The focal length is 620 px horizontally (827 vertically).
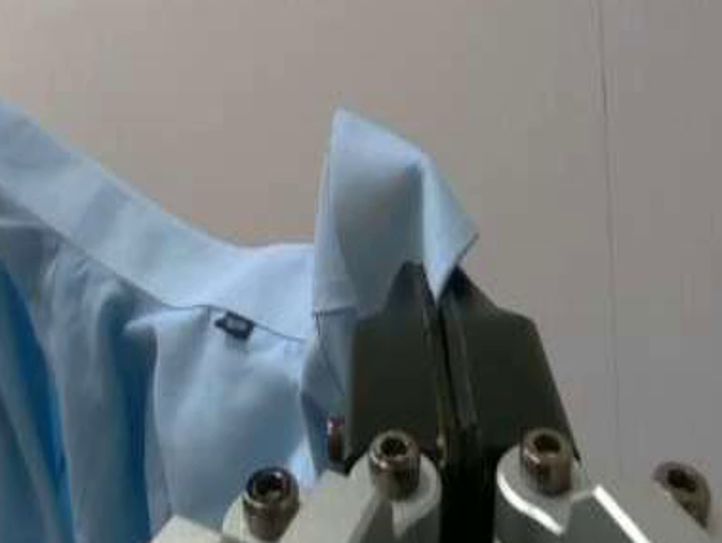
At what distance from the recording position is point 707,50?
0.56m

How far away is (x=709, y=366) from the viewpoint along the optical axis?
0.59 m

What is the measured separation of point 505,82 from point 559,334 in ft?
0.73

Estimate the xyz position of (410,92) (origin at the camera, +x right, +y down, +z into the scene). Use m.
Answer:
(0.063, -0.170, 0.797)

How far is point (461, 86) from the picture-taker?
29.27 inches

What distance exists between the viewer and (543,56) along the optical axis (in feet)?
2.20

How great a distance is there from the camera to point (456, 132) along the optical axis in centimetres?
75.6

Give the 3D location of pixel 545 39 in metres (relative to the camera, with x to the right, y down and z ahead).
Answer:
(0.197, -0.186, 0.666)

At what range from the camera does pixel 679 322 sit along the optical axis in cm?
60.5

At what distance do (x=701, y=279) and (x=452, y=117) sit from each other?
31.2 cm

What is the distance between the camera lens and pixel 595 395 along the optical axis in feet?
2.22

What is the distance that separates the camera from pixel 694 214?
0.58m

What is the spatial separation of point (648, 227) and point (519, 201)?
14.5cm

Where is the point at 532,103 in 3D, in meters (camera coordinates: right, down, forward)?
(0.189, -0.138, 0.686)

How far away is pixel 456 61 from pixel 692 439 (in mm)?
406

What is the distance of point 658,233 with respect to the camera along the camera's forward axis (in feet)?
2.00
